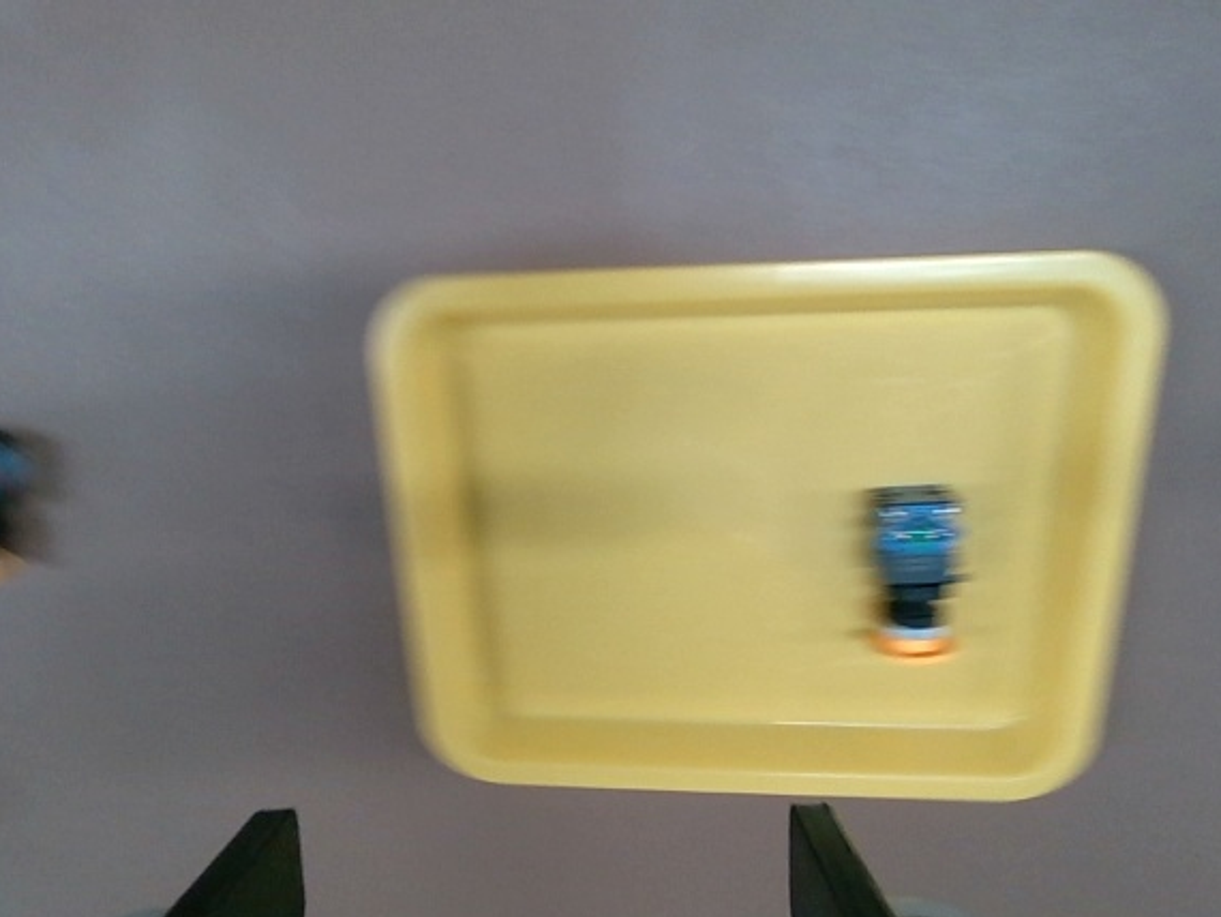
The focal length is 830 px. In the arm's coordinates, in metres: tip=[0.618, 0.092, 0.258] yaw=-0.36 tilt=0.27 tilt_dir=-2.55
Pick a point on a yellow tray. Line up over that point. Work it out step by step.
Yellow tray: pixel (635, 459)
Spot straight below the gripper: (655, 468)
Gap right in the image ~ -0.010 m
Gap up in the image ~ 0.005 m
Image right, in the arm's axes = (cos(yaw), sin(yaw)) = (cos(-0.36), sin(-0.36)) = (0.936, -0.352)
Image up, in the arm's axes = (-sin(yaw), cos(yaw)) = (0.352, 0.936)
Move = gap right * image right + gap up * image up = -0.010 * (0.936, -0.352) + 0.005 * (0.352, 0.936) = (-0.008, 0.008) m
Target = tip + move = (0.618, 0.092) + (-0.008, 0.008) = (0.610, 0.100) m
Length of the move = sqrt((-0.008)**2 + 0.008**2) = 0.011 m
Already lined up (within 0.02 m)? 0.011 < 0.02, so yes
